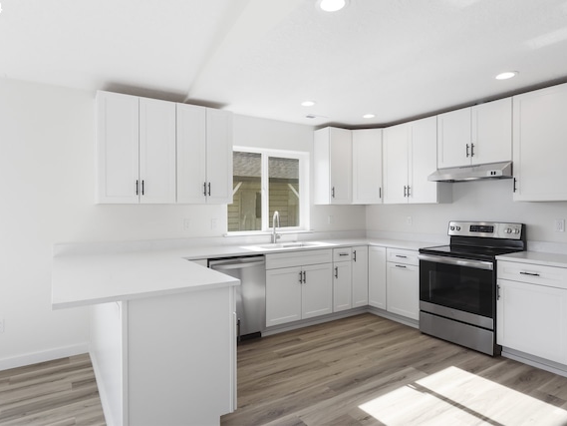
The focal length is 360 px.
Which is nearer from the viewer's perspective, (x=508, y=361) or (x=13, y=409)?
(x=13, y=409)

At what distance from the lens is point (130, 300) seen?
1.73m

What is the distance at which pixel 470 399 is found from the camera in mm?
2439

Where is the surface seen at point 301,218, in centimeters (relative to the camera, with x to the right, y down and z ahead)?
(23, 8, 467)

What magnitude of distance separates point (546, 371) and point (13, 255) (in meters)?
4.39

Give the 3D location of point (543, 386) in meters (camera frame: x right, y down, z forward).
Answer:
(1.86, 1.24, 2.61)

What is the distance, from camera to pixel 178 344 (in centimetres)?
187

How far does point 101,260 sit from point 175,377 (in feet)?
4.54

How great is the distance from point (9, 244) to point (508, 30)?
3897 millimetres

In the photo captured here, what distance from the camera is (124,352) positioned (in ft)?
5.63

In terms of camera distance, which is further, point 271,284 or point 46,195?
point 271,284

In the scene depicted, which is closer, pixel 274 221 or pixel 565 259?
pixel 565 259

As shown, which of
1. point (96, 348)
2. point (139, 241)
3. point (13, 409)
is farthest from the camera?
point (139, 241)

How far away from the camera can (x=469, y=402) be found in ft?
7.88

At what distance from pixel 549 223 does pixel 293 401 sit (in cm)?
275

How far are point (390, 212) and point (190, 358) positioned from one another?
354 cm

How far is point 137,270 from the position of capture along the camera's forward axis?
92.2 inches

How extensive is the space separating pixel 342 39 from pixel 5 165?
110 inches

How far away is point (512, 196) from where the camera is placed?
137 inches

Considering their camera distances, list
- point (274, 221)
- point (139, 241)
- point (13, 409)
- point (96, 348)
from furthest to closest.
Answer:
point (274, 221) > point (139, 241) > point (96, 348) > point (13, 409)

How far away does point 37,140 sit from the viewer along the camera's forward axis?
118 inches

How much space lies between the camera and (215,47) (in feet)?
8.10

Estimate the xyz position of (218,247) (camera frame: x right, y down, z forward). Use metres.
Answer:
(-0.68, 0.36, 3.74)
